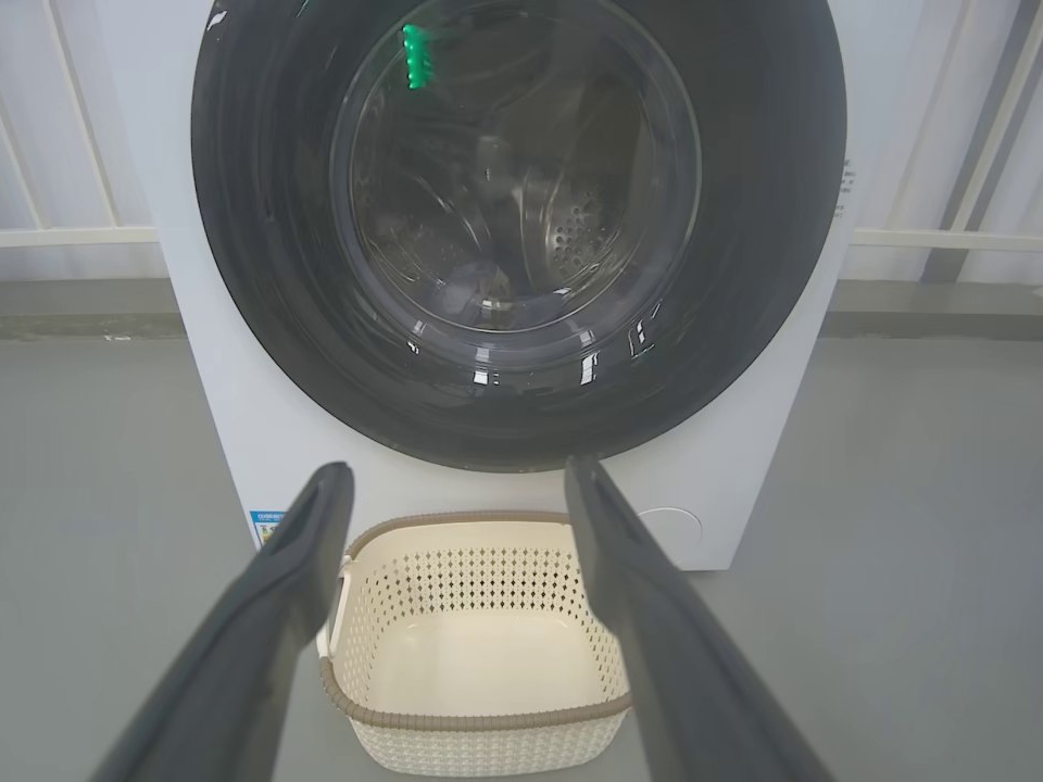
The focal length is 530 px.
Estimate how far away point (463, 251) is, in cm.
47.0
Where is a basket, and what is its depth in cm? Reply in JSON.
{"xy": [472, 666], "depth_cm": 57.8}
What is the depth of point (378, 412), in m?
0.488
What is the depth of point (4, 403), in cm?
102.0
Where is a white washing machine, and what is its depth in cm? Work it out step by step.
Pixel: (501, 199)
Edge pixels: (174, 285), (832, 285)
Span in pixels = 832 - 174 = 658 px
Actual span ≈ 57.9 cm
Distance = focal length × actual span / span in pixels = 530 × 57.9 / 658 = 46.6 cm
